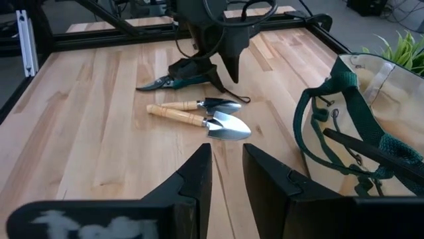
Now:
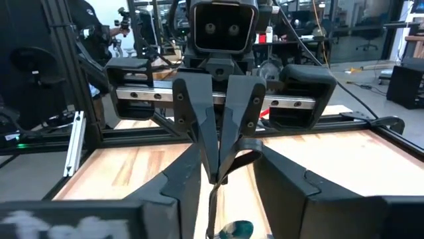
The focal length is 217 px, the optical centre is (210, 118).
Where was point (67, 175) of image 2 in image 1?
[30, 76]
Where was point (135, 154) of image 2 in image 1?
[93, 55]
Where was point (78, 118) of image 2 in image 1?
[22, 18]
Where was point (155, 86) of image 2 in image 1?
out of view
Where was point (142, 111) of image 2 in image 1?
moved
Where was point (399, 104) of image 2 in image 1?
[356, 11]
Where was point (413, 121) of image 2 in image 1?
[363, 28]
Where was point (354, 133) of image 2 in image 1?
[292, 31]
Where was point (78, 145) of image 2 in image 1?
[31, 47]
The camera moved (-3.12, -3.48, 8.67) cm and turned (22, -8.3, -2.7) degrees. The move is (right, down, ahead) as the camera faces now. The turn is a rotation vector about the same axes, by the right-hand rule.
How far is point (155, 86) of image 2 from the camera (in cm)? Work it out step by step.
Match in image 1: out of view, so can't triangulate
Depth by eye ≈ 18.5 cm
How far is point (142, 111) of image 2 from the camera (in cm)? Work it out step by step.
Match in image 1: it moved, so can't triangulate
Depth by eye ≈ 19.8 cm
